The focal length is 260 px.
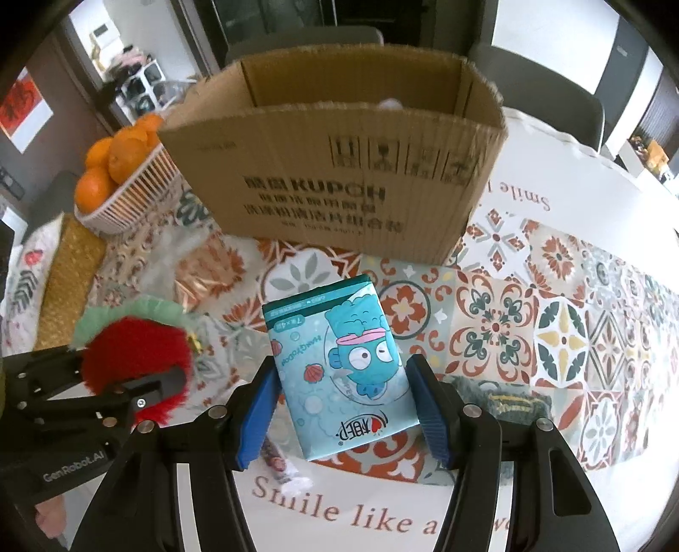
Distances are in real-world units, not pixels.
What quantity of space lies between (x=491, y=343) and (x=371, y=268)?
13.3 cm

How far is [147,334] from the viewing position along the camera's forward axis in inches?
4.18

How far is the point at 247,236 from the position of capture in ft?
0.850

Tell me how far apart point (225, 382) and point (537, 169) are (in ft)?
1.580

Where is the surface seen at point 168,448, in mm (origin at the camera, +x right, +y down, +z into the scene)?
(-57, 51, 60)

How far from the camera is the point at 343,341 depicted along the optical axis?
0.103 metres

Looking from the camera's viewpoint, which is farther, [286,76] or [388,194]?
[286,76]

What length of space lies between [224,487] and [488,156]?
0.169 m

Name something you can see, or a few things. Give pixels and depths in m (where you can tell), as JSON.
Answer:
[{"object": "tile-patterned cloth", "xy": [530, 314], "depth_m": 0.211}, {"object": "tissue pack", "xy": [343, 374], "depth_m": 0.099}, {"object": "open cardboard box", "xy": [339, 187], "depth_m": 0.160}, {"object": "tabletop", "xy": [564, 169]}]

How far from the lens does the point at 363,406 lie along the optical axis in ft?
0.308

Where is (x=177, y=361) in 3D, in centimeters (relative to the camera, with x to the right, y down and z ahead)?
(-8.9, 3.7, 11.6)

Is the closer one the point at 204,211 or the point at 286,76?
the point at 286,76

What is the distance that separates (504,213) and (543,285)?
0.307ft

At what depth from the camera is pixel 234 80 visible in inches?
7.32

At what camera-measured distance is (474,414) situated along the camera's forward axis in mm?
71

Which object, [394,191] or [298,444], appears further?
[298,444]

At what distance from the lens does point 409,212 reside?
0.552 feet

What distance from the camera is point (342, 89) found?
207 millimetres
